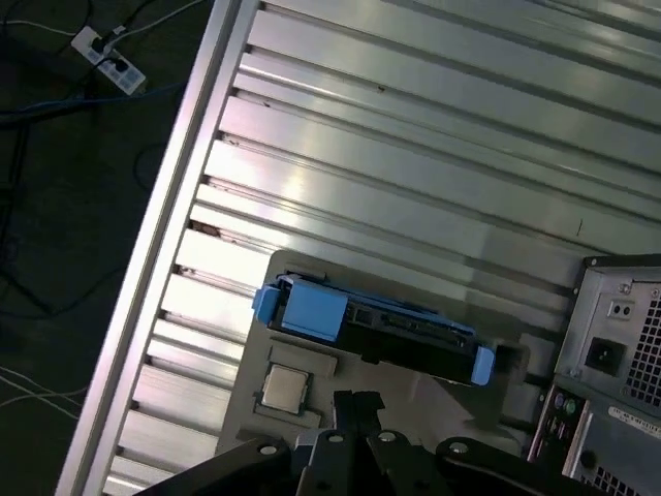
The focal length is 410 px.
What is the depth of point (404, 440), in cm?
11.0
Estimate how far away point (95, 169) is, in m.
1.179
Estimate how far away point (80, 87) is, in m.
1.169
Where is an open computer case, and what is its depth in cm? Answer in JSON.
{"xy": [620, 342], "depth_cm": 29.6}
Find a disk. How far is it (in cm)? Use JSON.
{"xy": [398, 329], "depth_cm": 19.2}
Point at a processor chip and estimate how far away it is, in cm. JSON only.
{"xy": [284, 388], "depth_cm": 32.7}
